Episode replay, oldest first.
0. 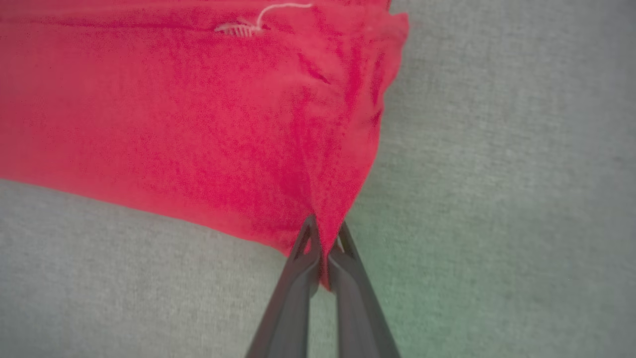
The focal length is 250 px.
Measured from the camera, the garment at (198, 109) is 0.12 metres away.
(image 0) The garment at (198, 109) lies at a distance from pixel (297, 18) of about 0.06 metres.
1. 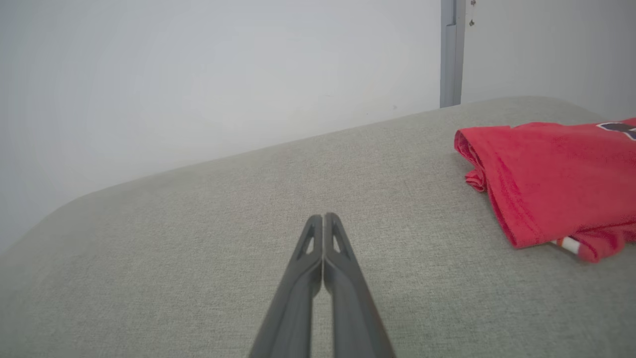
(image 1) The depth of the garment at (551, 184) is 0.19 metres.
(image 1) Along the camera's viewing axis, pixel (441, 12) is 0.50 metres out.
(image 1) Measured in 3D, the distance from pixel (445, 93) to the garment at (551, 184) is 0.48 metres.
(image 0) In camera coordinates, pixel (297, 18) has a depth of 0.11 metres.
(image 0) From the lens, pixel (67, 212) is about 0.14 metres away.
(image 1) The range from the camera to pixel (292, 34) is 0.53 metres.
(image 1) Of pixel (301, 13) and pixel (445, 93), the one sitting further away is pixel (445, 93).
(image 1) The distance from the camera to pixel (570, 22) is 0.53 metres.
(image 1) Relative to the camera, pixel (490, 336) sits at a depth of 0.15 metres.
